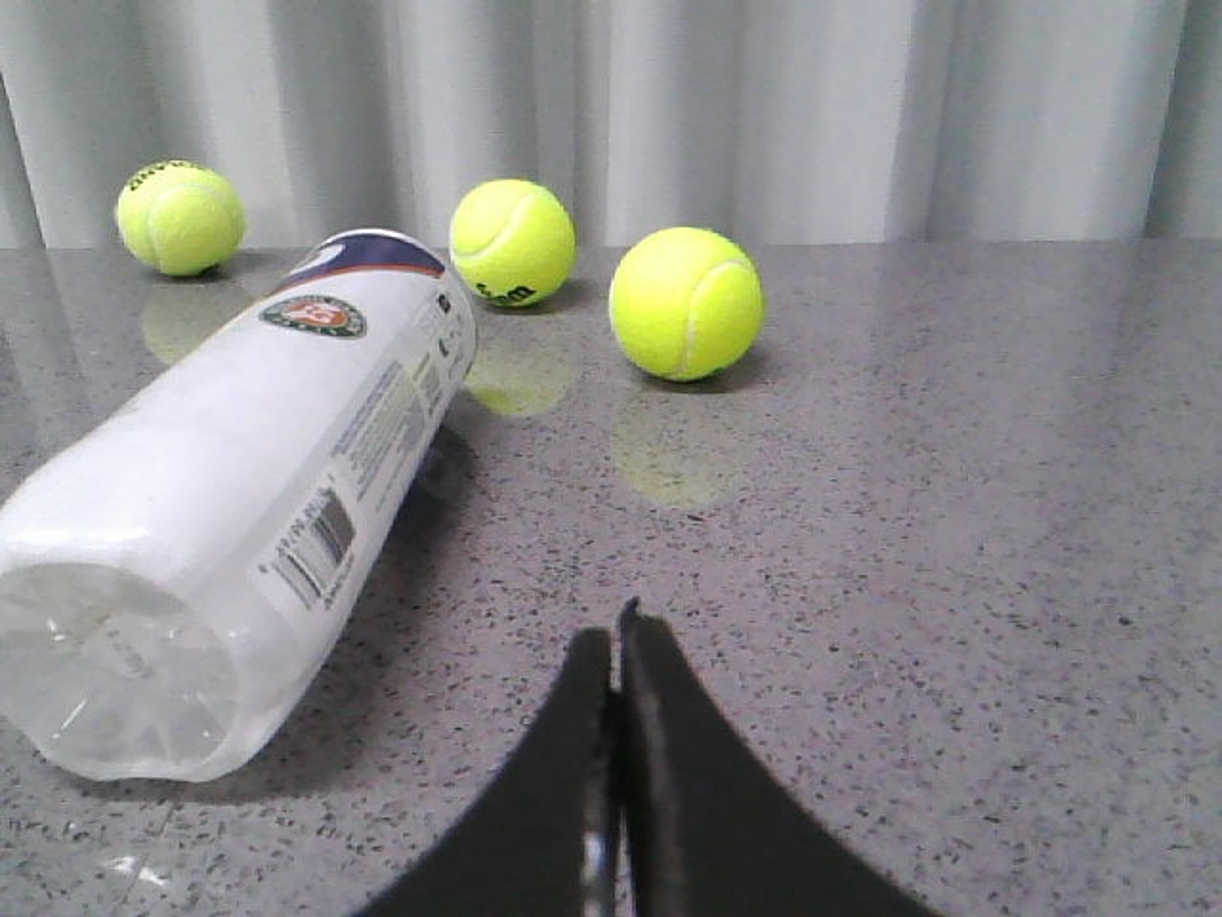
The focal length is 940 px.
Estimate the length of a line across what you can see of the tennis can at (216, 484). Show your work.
Physical span ≈ 7.3 cm
Endpoints: (127, 402), (352, 608)
Apparent span = sqrt((352 - 127)^2 + (608 - 402)^2) = 305 px
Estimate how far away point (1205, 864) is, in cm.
19.2
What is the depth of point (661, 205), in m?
0.640
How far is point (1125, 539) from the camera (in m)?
0.303
